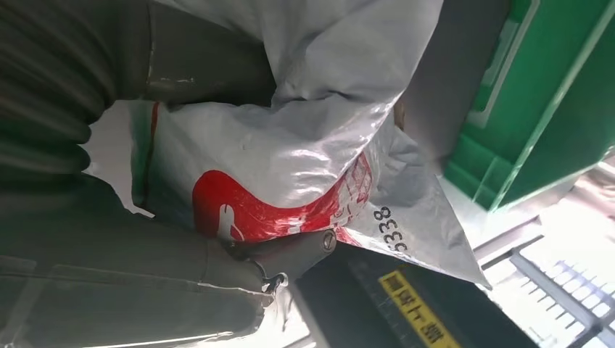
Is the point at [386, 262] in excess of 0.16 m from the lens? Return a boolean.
true
